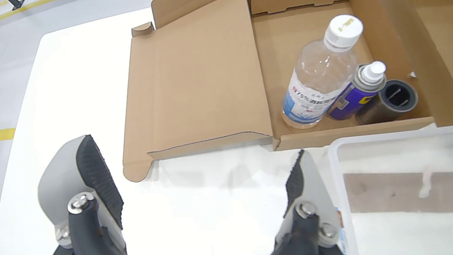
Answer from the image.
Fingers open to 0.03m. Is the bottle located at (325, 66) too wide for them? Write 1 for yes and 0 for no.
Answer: 1
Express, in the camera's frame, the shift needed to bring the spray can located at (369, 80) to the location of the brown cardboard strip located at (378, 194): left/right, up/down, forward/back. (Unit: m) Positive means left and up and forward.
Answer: -0.057, -0.155, 0.050
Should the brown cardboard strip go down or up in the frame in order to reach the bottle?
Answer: up
